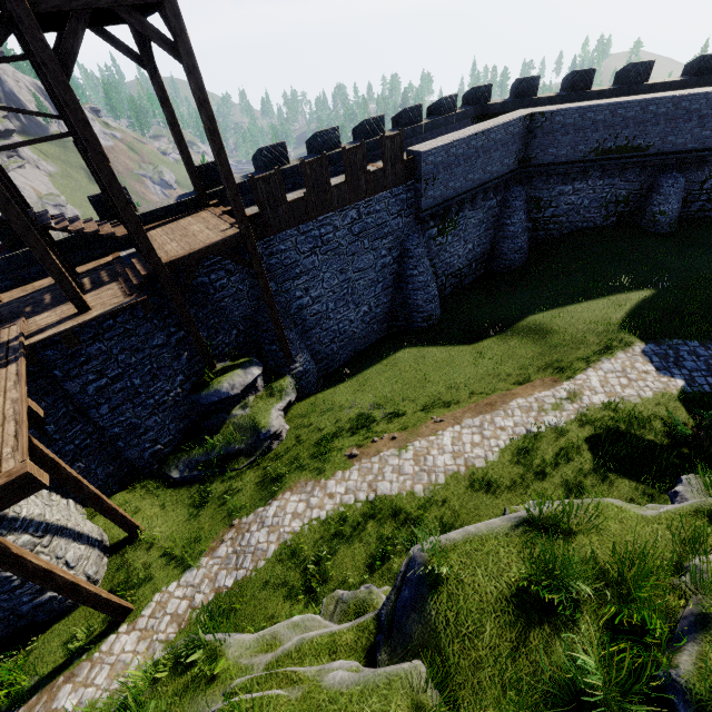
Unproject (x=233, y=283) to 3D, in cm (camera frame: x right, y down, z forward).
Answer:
(-474, -281, 1372)

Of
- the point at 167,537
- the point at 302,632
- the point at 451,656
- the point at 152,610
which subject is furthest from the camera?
the point at 167,537

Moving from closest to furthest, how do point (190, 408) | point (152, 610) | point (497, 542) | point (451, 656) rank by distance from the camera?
point (451, 656)
point (497, 542)
point (152, 610)
point (190, 408)

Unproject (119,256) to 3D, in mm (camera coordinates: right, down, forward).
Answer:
(-8892, -3745, 13391)

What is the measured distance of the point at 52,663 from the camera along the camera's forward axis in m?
9.04

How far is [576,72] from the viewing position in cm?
2073

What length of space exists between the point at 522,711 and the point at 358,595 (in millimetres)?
3940

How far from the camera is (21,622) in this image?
9.47 m

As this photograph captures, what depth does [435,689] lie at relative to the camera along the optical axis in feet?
14.9

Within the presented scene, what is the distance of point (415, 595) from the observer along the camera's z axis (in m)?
5.43

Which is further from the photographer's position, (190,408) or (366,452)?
(190,408)

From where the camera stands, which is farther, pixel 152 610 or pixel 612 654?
pixel 152 610

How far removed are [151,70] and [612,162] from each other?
22.6 meters

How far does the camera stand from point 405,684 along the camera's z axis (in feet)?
14.9

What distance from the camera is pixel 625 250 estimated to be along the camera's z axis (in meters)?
20.4

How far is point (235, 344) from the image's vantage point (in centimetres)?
1455

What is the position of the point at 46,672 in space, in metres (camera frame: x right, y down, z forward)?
(-7.74, 7.91, 8.90)

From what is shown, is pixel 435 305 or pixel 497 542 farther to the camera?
pixel 435 305

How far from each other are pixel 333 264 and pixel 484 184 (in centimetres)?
1004

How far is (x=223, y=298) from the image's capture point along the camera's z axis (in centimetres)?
1377

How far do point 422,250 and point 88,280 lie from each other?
14376mm

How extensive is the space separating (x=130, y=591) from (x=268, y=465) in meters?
5.21

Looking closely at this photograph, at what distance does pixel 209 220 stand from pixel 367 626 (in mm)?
13323
